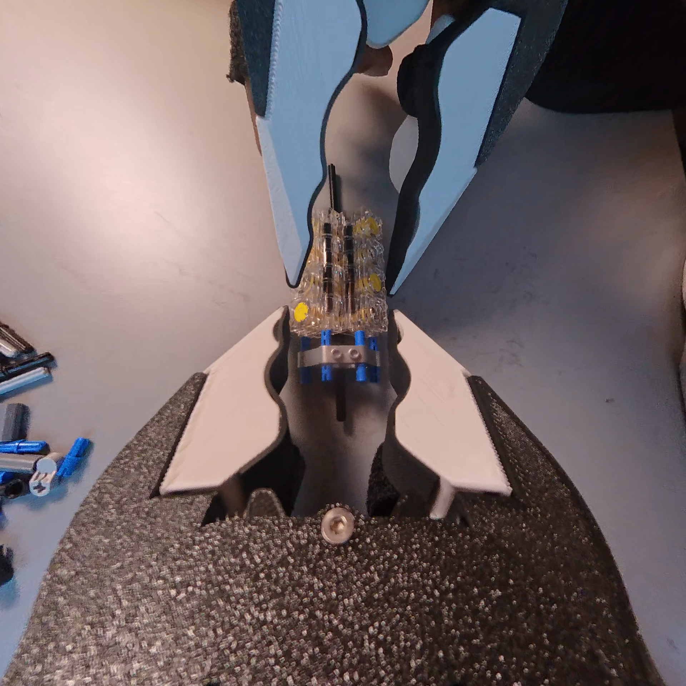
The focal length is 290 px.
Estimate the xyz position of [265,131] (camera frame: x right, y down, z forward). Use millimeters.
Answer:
(-26, -71, 97)

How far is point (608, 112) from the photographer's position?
225 millimetres

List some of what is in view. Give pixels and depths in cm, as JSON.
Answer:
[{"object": "grey connector", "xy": [338, 356], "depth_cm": 13.0}]

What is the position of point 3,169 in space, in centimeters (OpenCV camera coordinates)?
(-18.0, -9.2, 15.3)

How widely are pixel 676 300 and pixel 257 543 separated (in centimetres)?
28.9

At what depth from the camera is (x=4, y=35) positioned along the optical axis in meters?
0.169

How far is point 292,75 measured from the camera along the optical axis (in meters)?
0.089

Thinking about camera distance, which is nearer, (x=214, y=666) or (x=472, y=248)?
(x=214, y=666)

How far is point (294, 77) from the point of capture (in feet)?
0.292

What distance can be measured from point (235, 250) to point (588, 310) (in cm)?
22.1

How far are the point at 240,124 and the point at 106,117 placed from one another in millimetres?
75

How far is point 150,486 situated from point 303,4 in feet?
0.427

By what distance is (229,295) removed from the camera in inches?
6.13

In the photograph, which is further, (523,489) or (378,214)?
(378,214)

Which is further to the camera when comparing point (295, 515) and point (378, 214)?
point (378, 214)

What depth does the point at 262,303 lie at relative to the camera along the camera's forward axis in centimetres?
15.7

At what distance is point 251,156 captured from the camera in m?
0.176

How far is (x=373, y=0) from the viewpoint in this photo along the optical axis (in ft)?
0.333
